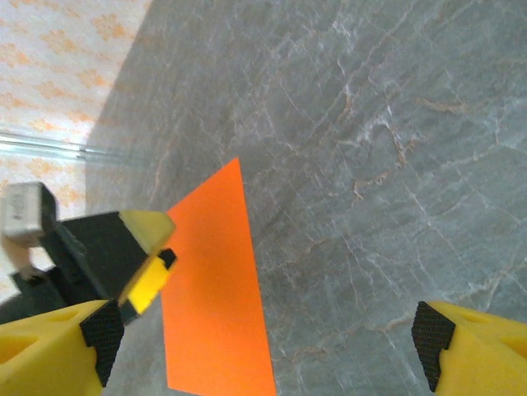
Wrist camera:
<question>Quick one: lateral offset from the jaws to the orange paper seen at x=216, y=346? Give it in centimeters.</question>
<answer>left 4.4</answer>
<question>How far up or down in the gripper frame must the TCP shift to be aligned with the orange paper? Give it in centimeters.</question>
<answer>down 16.7</answer>
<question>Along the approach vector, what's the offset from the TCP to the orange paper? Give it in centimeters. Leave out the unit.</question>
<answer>12.4</answer>
